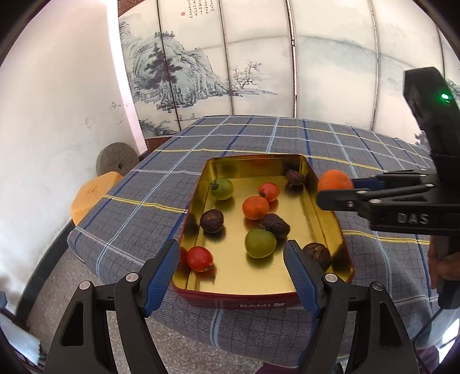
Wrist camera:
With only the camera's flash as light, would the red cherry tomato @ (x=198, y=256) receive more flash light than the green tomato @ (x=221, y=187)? Yes.
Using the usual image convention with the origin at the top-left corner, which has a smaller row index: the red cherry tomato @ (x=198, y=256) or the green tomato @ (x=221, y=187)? The green tomato.
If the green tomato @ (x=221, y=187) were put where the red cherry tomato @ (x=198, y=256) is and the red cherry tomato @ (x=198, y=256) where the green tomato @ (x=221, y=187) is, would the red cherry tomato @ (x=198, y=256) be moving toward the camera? No.
